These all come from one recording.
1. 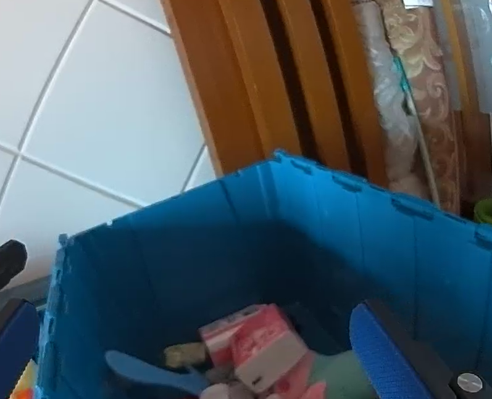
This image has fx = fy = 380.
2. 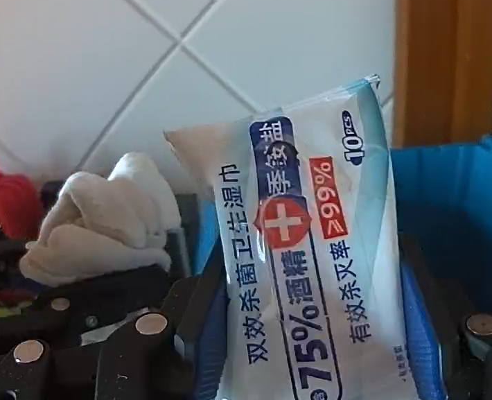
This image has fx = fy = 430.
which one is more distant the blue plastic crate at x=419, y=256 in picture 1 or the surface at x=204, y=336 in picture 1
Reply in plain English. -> Of the blue plastic crate at x=419, y=256 in picture 1 and the surface at x=204, y=336 in picture 1, the one with the larger depth is the surface at x=204, y=336 in picture 1.
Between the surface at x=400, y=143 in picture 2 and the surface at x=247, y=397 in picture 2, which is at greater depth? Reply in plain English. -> As for the surface at x=400, y=143 in picture 2 and the surface at x=247, y=397 in picture 2, the farther away is the surface at x=400, y=143 in picture 2.
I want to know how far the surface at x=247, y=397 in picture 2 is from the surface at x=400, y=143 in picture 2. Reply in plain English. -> The distance of the surface at x=247, y=397 in picture 2 from the surface at x=400, y=143 in picture 2 is about 31 inches.
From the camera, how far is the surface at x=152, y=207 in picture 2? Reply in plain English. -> The distance between the camera and the surface at x=152, y=207 in picture 2 comes out to 7 inches.
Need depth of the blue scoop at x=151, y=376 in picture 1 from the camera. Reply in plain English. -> The distance between the camera and the blue scoop at x=151, y=376 in picture 1 comes out to 16 inches.
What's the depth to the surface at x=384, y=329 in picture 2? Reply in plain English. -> The camera sees the surface at x=384, y=329 in picture 2 at a depth of 4 inches.
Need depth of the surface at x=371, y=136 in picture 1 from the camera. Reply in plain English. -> Measured from the camera, the surface at x=371, y=136 in picture 1 is 40 inches away.
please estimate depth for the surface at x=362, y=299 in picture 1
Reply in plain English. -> The surface at x=362, y=299 in picture 1 has a depth from the camera of 20 inches.
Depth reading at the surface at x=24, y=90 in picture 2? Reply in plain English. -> From the lens, the surface at x=24, y=90 in picture 2 is about 31 inches away.
